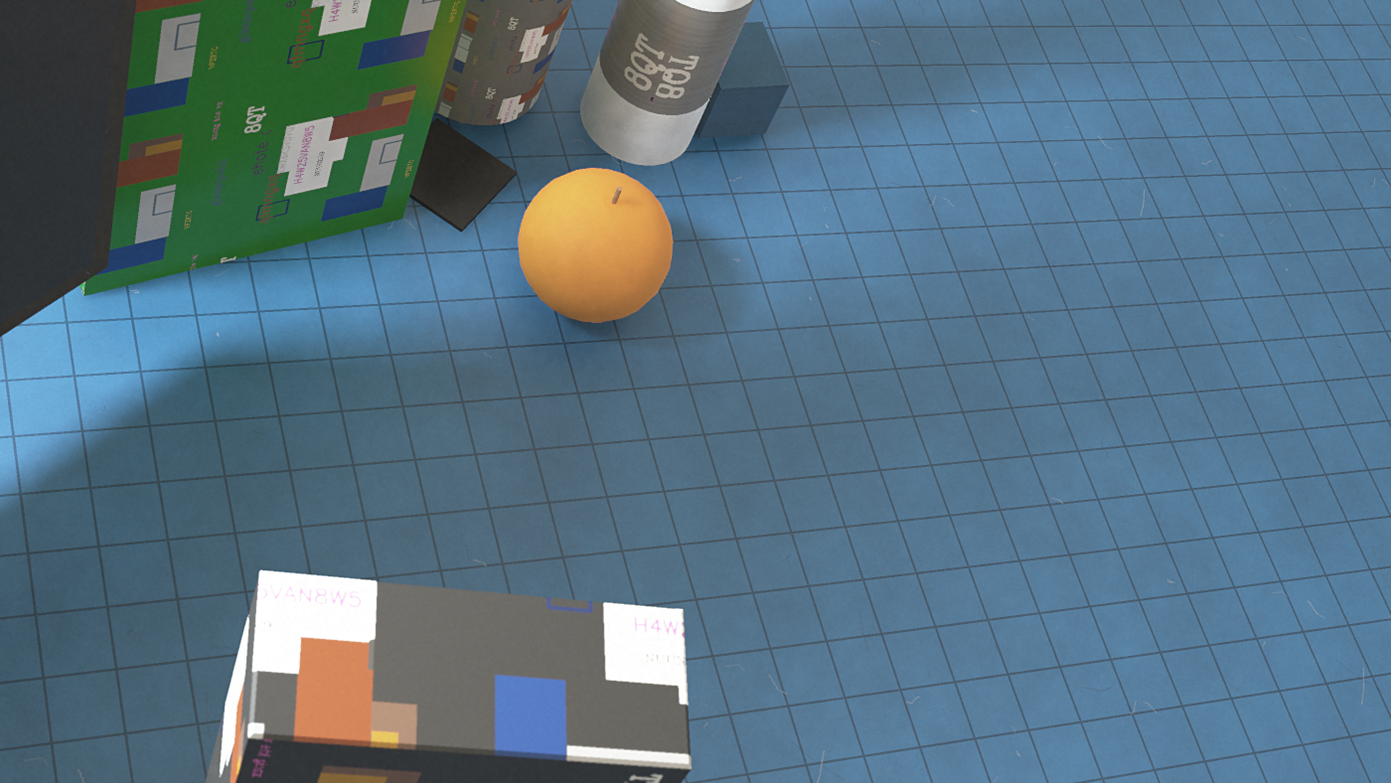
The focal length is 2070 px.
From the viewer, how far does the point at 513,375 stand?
0.96 meters

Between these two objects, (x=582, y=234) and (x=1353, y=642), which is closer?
(x=582, y=234)

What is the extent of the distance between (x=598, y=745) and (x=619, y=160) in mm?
659

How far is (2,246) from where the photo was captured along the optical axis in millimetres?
754

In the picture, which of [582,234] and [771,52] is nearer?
[582,234]

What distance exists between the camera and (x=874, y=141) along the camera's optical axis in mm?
1109

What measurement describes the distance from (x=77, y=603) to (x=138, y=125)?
0.19m

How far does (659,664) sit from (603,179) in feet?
1.78

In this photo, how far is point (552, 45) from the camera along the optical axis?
1.00m

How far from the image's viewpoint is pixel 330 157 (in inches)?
36.03

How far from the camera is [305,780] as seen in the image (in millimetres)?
417

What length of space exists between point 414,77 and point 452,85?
0.11 m

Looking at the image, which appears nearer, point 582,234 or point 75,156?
point 75,156

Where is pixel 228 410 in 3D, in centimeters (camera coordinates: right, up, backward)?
(-20.5, -0.8, -90.4)

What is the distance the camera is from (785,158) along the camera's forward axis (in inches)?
42.65

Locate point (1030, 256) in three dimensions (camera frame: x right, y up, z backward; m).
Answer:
(0.178, 0.071, -1.097)

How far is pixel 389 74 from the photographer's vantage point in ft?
2.90
